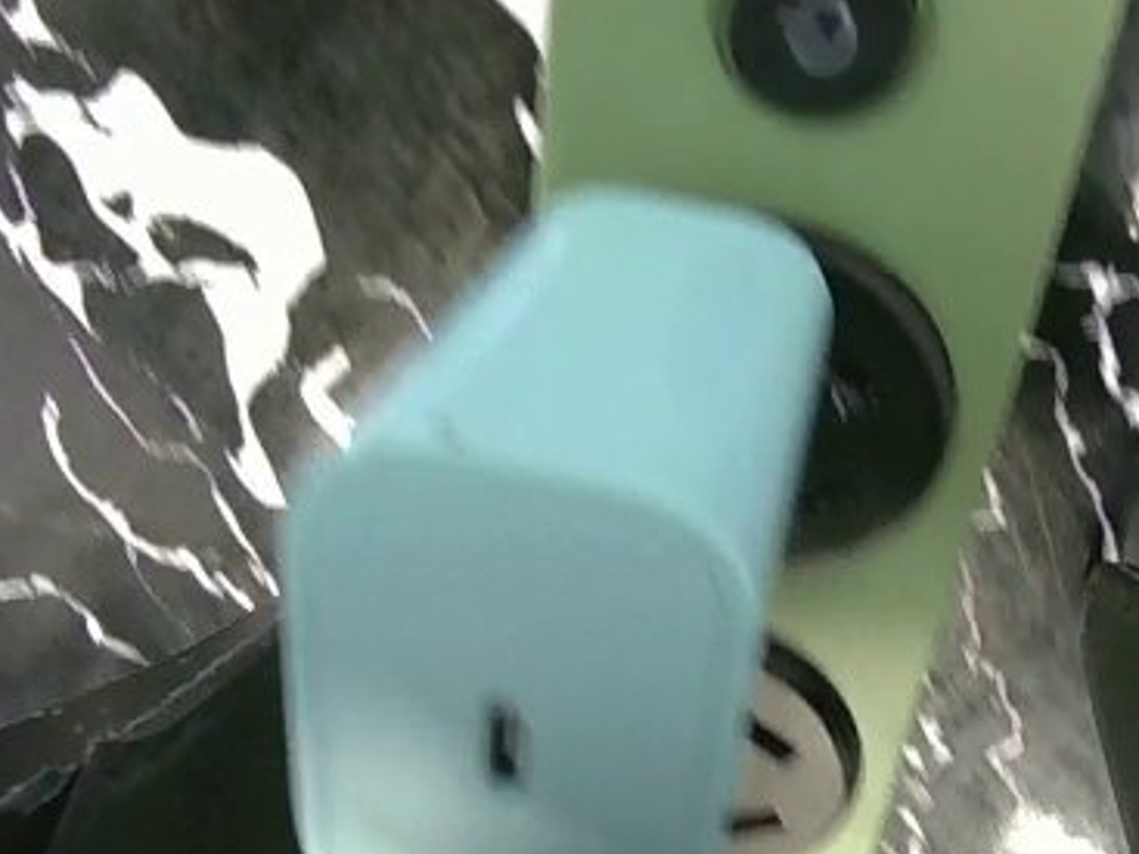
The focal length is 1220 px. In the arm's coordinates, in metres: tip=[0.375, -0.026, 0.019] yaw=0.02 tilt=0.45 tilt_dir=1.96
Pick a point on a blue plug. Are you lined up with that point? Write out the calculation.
Blue plug: at (535, 554)
Going straight down, the gripper lands at: (730, 594)
Error right in the image ≈ 0.003 m
Error up in the image ≈ 0.049 m
Image right, in the arm's axes = (cos(yaw), sin(yaw)) = (cos(0.02), sin(0.02)) = (1.000, 0.020)
Image up, in the arm's axes = (-sin(yaw), cos(yaw)) = (-0.020, 1.000)
Move = error right · image right + error up · image up = 0.003 · (1.000, 0.020) + 0.049 · (-0.020, 1.000) = (0.002, 0.049) m
Target = tip + move = (0.375, -0.026) + (0.002, 0.049) = (0.377, 0.023) m
Length of the move = √(0.002² + 0.049²) = 0.049 m
Lined up (within 0.02 m)? 0.049 ≥ 0.02, so no
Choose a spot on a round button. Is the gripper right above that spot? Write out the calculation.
Round button: at (827, 4)
Going straight down, the gripper lands at: (730, 594)
Error right in the image ≈ 0.013 m
Error up in the image ≈ 0.072 m
Image right, in the arm's axes = (cos(yaw), sin(yaw)) = (cos(0.02), sin(0.02)) = (1.000, 0.020)
Image up, in the arm's axes = (-sin(yaw), cos(yaw)) = (-0.020, 1.000)
Move = error right · image right + error up · image up = 0.013 · (1.000, 0.020) + 0.072 · (-0.020, 1.000) = (0.012, 0.072) m
Target = tip + move = (0.375, -0.026) + (0.012, 0.072) = (0.387, 0.046) m
Length of the move = √(0.012² + 0.072²) = 0.073 m
Lined up (within 0.02 m)? 0.073 ≥ 0.02, so no
